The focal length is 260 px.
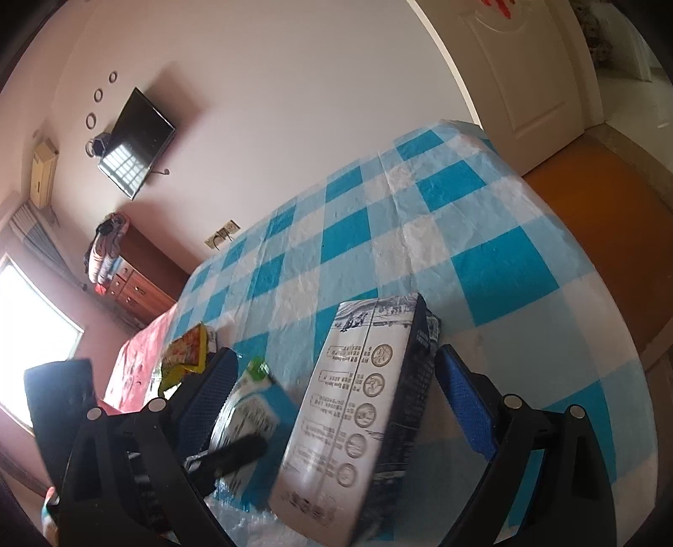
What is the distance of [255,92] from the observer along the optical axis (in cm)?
100.1

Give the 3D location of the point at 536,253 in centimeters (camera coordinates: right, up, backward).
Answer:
(12.2, 1.5, -12.5)

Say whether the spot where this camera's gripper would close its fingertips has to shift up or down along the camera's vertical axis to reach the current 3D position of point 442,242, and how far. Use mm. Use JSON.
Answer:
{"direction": "up", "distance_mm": 63}

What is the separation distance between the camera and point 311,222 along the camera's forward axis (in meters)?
0.32

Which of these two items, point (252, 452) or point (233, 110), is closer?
point (252, 452)

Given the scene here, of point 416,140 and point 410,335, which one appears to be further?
point 416,140

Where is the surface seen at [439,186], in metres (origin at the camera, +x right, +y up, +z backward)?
(0.093, 0.085, -0.216)

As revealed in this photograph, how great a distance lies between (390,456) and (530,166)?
1262 millimetres

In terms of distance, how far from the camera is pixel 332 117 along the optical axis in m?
1.11

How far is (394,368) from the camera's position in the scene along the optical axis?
0.10 m

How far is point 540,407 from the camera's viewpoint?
3.21 inches

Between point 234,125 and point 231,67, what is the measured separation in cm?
33.5

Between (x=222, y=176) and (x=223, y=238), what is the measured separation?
0.52 m

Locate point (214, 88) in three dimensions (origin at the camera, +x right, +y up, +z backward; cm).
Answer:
(-64.3, 98.3, -95.3)

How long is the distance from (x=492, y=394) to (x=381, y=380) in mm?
49

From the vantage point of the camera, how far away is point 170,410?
0.06m

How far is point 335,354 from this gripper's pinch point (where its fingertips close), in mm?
6

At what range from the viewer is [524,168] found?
2.777 feet

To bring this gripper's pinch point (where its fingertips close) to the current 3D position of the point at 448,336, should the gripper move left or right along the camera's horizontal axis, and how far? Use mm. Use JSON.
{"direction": "right", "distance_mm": 61}

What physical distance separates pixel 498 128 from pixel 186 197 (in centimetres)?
179.3

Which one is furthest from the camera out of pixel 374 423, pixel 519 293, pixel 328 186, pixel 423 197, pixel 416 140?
pixel 328 186

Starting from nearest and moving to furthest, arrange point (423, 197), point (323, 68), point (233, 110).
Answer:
point (423, 197) → point (323, 68) → point (233, 110)

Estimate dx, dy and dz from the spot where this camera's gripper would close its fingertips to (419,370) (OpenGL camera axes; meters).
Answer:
(0.037, -0.007, 0.016)

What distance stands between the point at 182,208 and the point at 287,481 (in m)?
1.89

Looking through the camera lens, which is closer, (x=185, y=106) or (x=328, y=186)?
(x=328, y=186)

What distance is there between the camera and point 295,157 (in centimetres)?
129.1

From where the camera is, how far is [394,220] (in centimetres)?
22.5
